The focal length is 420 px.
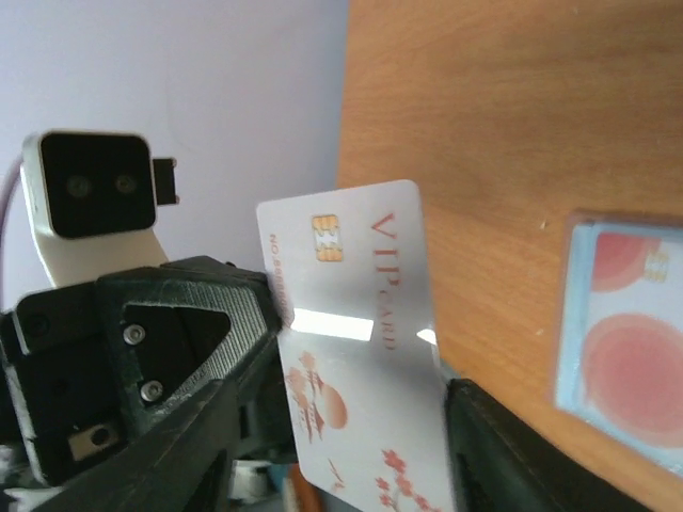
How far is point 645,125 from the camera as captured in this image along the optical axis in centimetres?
17.9

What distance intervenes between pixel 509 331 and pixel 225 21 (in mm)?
520

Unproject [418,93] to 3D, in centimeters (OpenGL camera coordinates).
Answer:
(6.9, 13.8, -36.1)

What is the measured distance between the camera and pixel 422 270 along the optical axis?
86mm

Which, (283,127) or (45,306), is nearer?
(45,306)

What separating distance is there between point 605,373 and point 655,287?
0.046 metres

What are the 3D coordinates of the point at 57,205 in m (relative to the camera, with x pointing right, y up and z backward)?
(-0.106, 0.018, -0.156)

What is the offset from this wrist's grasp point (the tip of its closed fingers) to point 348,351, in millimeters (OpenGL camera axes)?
(2, 10, -8)

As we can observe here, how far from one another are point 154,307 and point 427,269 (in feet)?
0.357

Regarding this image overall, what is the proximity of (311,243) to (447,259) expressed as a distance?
0.781 feet

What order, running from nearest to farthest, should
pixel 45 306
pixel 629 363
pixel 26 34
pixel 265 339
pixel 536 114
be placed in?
pixel 265 339 < pixel 45 306 < pixel 629 363 < pixel 536 114 < pixel 26 34

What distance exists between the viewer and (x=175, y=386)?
150mm

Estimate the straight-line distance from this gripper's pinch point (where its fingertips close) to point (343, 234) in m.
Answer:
0.038

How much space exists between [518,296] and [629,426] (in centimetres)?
9.1

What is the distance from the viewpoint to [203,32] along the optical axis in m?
0.542

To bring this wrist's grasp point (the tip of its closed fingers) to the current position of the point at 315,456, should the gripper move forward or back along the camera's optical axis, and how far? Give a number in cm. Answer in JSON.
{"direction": "forward", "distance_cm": 2.7}

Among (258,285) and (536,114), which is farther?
(536,114)

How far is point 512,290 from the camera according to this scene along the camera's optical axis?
25.8 cm

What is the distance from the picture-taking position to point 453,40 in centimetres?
31.2

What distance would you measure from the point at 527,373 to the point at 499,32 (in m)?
0.212

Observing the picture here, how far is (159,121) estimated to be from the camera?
556 millimetres

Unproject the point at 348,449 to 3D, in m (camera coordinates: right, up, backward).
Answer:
(0.003, -0.052, -0.111)

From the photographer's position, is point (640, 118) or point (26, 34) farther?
point (26, 34)

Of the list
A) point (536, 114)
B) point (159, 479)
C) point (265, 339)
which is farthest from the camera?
point (536, 114)

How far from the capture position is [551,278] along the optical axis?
0.229 meters

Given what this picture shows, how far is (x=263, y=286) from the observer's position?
120mm

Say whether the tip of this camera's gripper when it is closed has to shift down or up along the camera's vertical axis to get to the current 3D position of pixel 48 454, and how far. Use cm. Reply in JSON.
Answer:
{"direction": "down", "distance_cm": 3.5}
